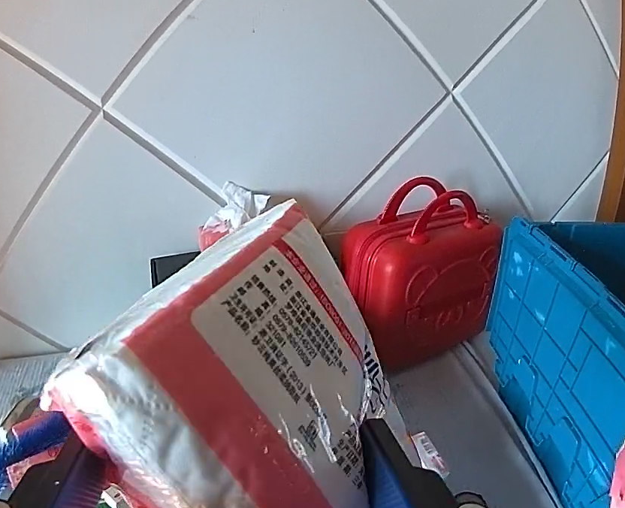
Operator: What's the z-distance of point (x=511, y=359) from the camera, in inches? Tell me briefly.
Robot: 24.2 inches from the camera.
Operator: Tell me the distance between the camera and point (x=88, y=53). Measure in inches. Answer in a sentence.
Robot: The depth is 23.2 inches.
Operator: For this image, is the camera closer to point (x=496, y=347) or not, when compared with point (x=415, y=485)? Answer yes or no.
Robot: No
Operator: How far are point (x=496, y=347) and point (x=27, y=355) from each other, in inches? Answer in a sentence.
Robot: I'd say 33.3 inches.
